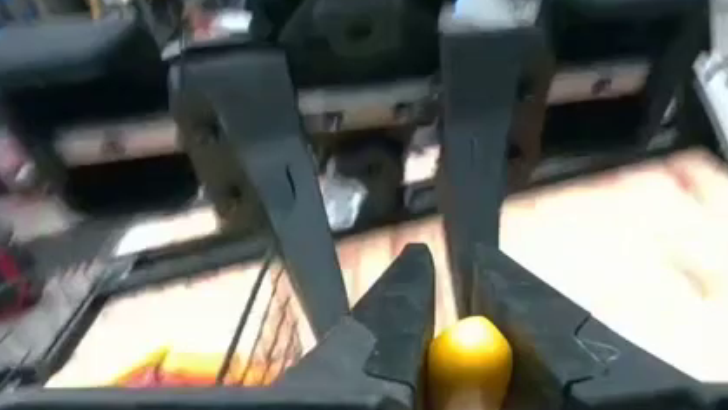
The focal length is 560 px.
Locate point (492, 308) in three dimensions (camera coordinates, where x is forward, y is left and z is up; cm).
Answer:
(8.7, -2.0, -1.6)

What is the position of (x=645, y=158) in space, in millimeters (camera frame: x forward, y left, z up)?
(622, -323, 53)

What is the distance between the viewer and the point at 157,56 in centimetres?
15.0

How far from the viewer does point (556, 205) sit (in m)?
0.598

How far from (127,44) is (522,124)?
0.103 metres

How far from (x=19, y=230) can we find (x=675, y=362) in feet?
12.053

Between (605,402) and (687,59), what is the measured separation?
13.0 centimetres

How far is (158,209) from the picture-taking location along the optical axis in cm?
17.8

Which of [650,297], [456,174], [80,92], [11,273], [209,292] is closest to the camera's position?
[456,174]

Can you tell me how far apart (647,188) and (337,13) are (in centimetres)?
52.3

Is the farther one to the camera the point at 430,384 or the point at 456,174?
the point at 456,174

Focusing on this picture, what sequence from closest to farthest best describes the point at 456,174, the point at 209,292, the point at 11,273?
the point at 456,174 → the point at 209,292 → the point at 11,273

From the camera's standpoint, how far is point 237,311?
60.9 centimetres

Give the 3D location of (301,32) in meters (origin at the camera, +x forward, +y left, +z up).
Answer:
(0.151, 0.017, 0.047)

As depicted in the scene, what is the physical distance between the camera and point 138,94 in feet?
0.507

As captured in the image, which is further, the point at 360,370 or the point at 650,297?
the point at 650,297

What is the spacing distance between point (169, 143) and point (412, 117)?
0.228 ft

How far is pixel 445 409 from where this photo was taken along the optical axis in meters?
0.081

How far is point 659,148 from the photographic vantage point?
61.5 cm

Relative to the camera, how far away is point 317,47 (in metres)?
0.154

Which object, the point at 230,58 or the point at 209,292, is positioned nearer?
the point at 230,58

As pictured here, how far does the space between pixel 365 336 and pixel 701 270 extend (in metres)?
0.478

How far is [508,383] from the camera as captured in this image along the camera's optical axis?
3.17 inches
